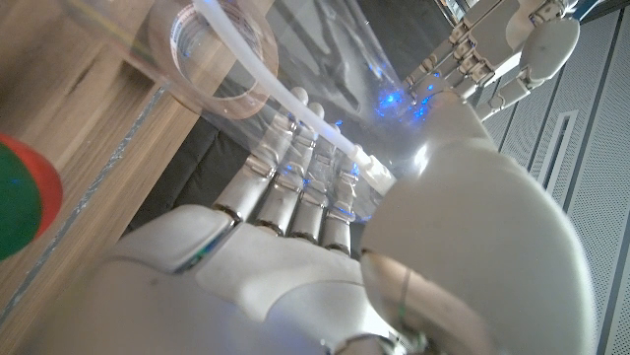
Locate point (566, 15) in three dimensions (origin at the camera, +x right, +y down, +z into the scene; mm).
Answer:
(271, -172, 242)

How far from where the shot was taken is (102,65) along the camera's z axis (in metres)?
0.17

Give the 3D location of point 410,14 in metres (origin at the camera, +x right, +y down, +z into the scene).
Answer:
(0.338, -0.579, 0.808)

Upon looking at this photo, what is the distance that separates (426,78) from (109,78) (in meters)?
0.36

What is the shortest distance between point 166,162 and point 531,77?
61.7cm

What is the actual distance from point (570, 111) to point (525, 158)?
1.097ft

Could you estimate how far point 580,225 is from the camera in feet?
3.62

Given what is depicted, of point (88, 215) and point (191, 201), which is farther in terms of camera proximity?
point (191, 201)

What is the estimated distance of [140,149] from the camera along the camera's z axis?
0.31 m

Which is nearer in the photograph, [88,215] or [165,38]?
[165,38]

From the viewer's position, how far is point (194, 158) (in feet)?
1.71

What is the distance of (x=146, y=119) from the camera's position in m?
0.28

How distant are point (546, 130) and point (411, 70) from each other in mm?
1266

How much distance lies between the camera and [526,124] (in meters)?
1.53

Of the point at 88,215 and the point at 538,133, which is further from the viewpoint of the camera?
the point at 538,133

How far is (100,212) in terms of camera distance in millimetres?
310

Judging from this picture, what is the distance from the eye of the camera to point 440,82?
1.010 ft
